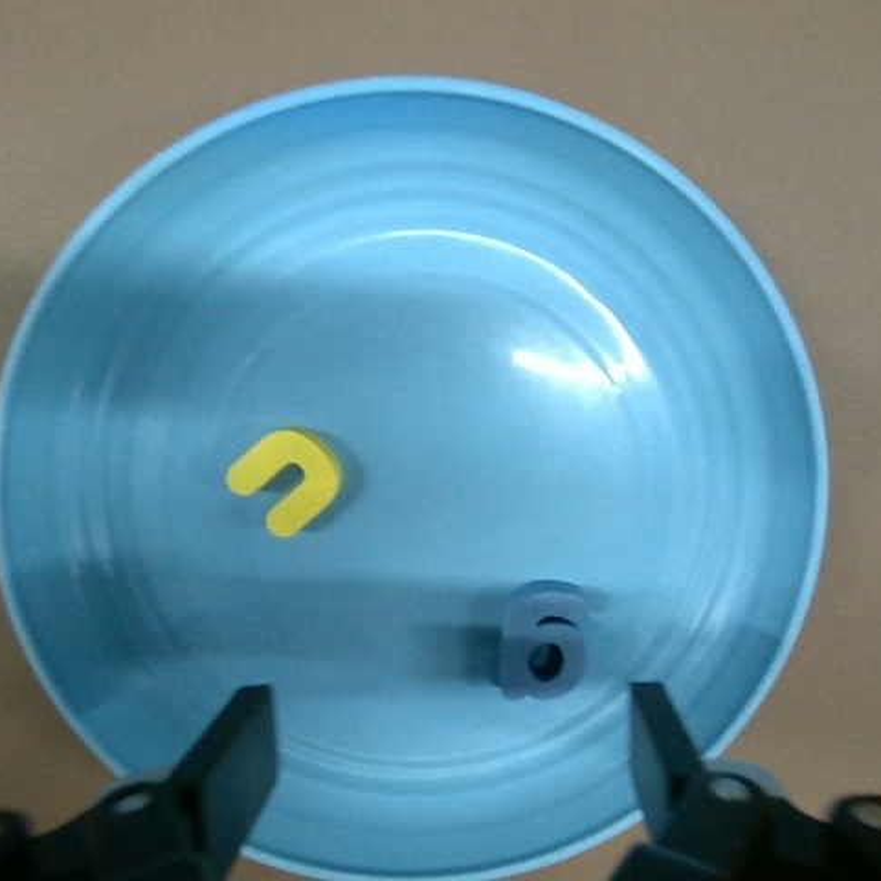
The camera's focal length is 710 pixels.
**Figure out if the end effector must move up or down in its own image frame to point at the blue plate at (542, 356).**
Camera frame says up.

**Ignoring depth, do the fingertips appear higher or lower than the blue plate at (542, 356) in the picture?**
In the picture, the fingertips appear lower than the blue plate at (542, 356).

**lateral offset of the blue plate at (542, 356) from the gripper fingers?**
Probably 22 mm right.

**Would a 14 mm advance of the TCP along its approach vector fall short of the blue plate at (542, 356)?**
yep

